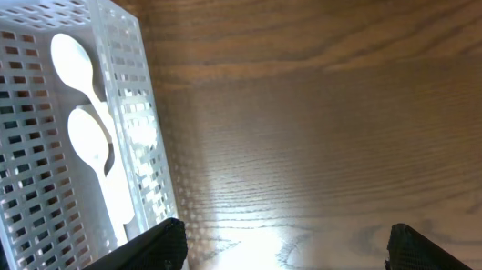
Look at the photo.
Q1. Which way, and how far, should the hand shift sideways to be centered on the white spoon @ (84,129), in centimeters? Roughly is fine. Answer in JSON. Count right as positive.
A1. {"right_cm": -21}

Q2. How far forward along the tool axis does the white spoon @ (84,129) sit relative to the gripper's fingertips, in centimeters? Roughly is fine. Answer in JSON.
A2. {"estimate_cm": 21}

